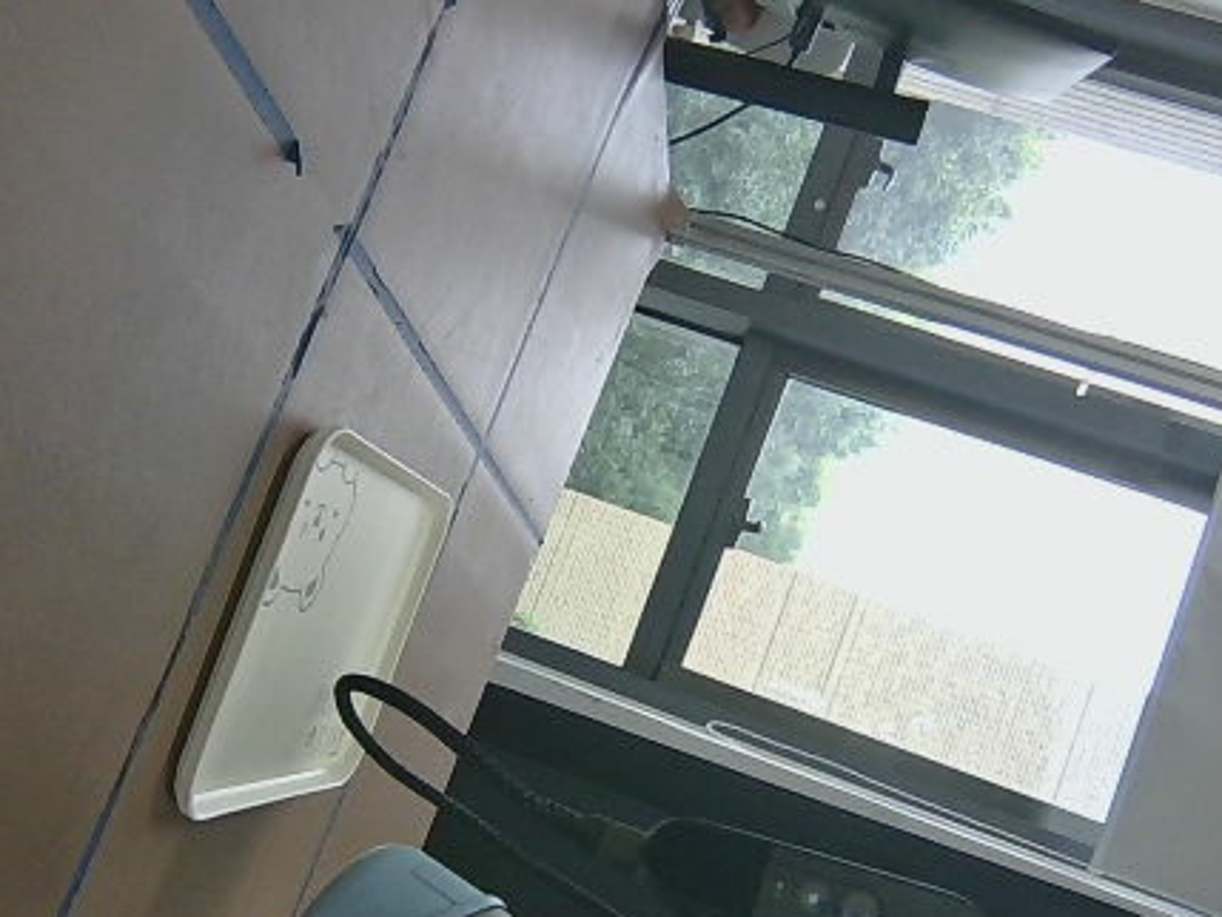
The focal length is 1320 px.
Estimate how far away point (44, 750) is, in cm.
53.5
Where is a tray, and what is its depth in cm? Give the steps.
Position in the image: (357, 531)
Edge pixels: (251, 803), (386, 452)
Size in the image = √((386 − 251)² + (803 − 452)²) = 376 px
True size ≈ 22.3 cm
Distance = focal length × true size / size in the image = 1320 × 22.3 / 376 = 78.3 cm
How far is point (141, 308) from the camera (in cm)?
49.0
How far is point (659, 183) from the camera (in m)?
1.343
